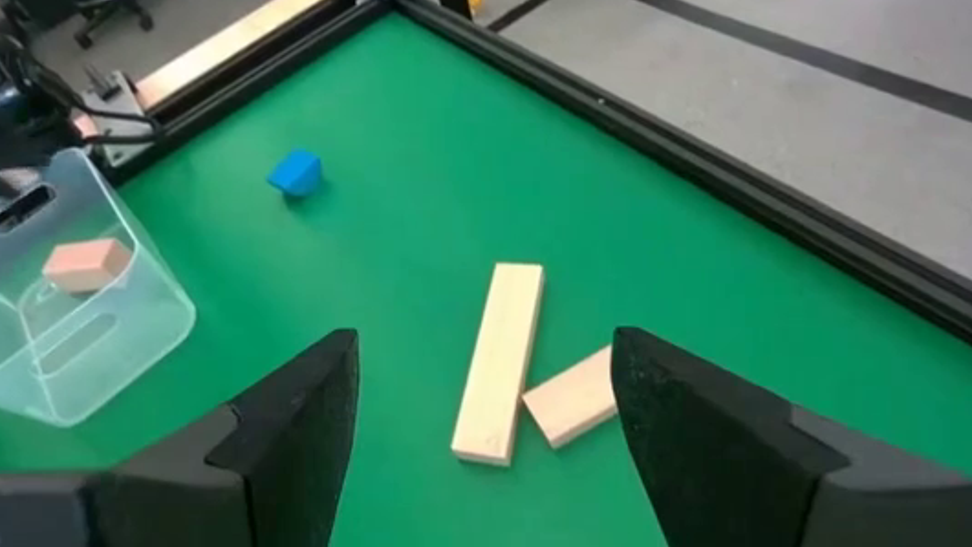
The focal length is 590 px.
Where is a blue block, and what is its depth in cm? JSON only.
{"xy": [295, 172], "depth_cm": 47.4}
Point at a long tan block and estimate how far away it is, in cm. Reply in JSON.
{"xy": [500, 359], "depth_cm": 32.8}
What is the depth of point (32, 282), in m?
0.51
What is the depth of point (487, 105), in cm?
48.9
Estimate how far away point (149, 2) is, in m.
3.03
